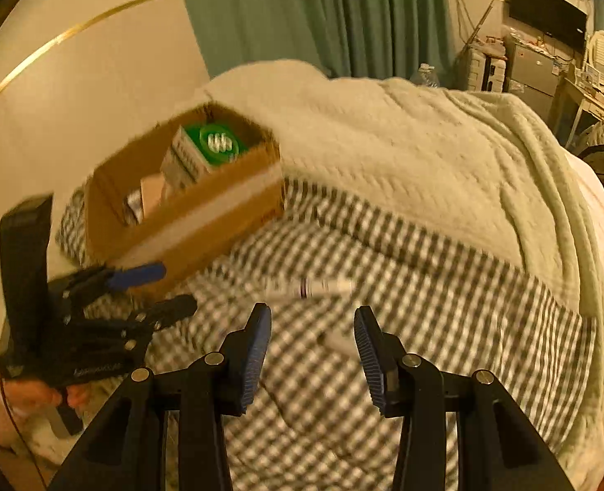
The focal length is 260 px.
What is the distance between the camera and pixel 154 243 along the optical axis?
0.259 m

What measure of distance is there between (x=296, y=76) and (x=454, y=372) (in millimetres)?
825

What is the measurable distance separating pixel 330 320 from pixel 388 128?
0.413 meters

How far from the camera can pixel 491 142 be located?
394mm

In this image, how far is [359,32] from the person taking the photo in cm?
160.6

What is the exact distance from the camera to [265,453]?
21.3 cm

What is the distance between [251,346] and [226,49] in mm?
1292

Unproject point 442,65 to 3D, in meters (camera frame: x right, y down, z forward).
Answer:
(1.132, -1.484, 1.469)

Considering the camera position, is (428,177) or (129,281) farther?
(428,177)

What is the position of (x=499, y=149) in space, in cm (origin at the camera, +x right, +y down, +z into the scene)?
(39.7, -19.5, 37.3)

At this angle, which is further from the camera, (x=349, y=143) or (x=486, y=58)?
(x=486, y=58)

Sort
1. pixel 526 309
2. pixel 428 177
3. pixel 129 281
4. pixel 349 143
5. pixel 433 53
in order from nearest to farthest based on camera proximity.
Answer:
pixel 129 281
pixel 526 309
pixel 428 177
pixel 349 143
pixel 433 53

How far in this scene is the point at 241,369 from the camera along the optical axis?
0.083 meters

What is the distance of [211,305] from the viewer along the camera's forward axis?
306 millimetres

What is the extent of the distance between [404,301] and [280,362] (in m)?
0.168

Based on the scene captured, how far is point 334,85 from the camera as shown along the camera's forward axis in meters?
0.621

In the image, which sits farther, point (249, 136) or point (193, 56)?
point (193, 56)

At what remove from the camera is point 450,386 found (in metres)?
0.069

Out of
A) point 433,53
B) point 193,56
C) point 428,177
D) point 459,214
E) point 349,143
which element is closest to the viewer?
point 459,214

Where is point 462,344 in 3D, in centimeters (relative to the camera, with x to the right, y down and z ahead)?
(19.0, 11.9, 24.4)

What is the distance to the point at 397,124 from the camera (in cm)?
48.0

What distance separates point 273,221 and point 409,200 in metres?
0.211

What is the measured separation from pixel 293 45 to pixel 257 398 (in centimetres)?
172.6
